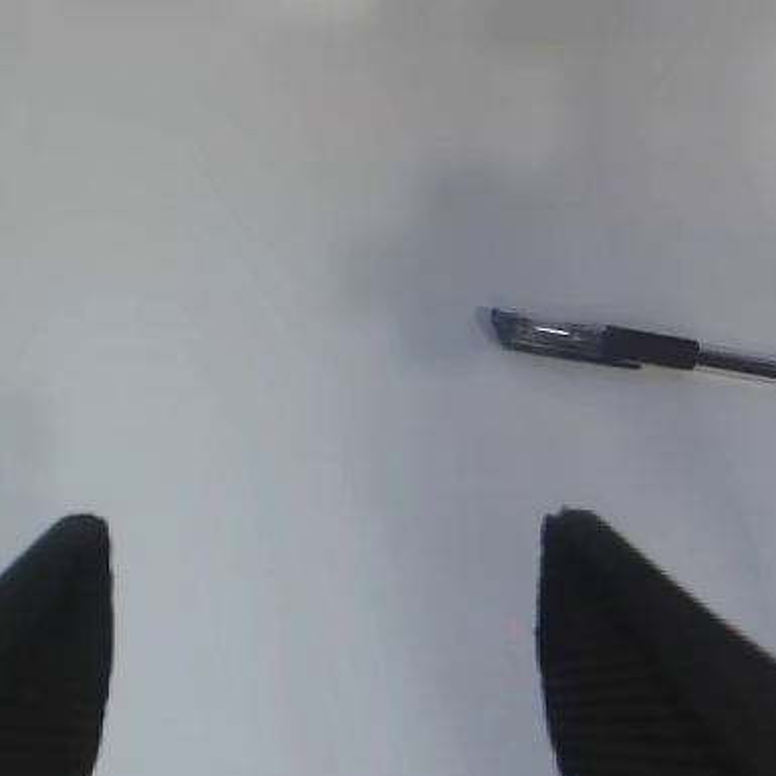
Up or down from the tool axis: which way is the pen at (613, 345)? down
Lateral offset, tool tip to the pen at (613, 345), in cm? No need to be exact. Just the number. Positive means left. -10
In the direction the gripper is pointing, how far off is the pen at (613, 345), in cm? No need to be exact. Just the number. 20
